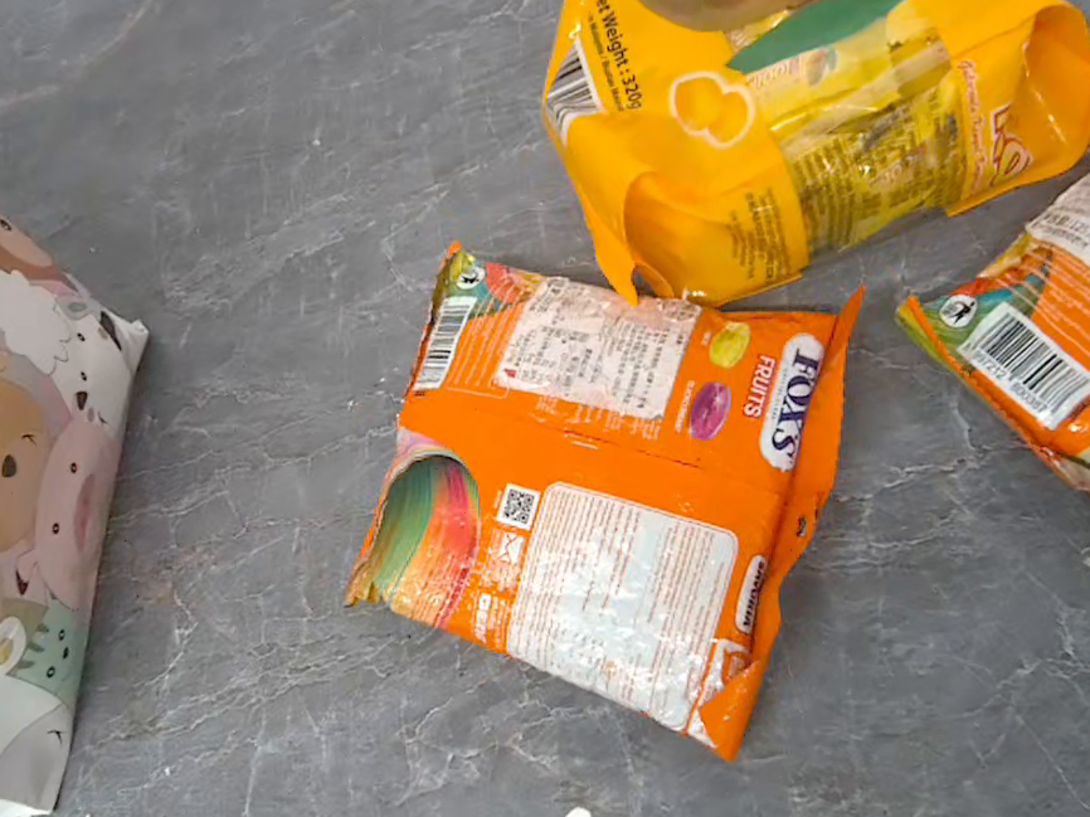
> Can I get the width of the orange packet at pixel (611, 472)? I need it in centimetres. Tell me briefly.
Close to 14.0 cm.
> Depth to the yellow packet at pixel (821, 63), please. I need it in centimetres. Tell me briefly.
25.6 cm.
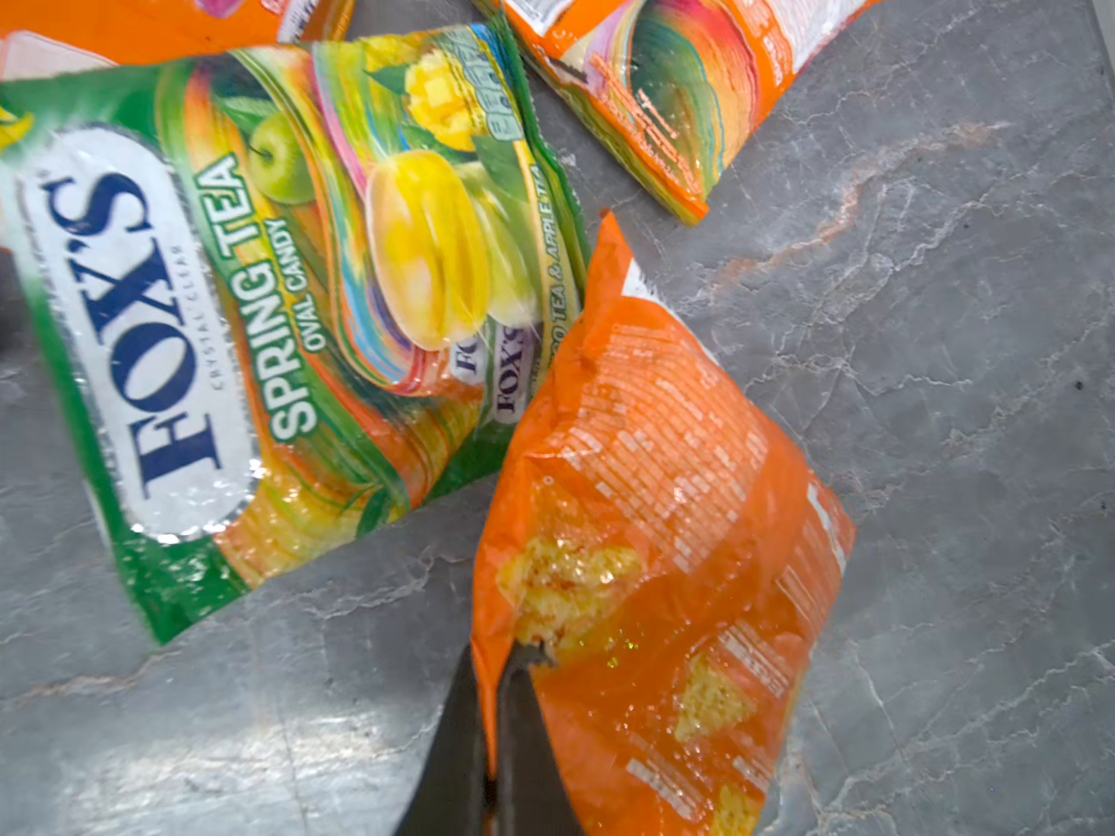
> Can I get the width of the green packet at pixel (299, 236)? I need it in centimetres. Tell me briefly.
Close to 14.7 cm.
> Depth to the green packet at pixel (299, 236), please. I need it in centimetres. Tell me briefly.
12.3 cm.
